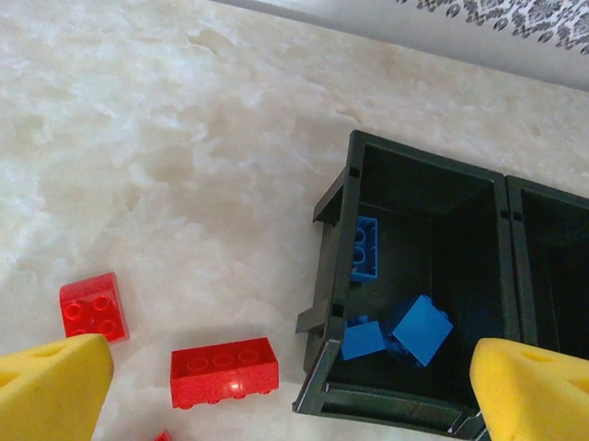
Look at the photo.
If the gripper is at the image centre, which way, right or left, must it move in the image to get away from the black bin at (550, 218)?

left

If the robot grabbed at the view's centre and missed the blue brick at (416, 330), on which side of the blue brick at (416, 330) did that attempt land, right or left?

left

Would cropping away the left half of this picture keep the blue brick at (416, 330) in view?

yes

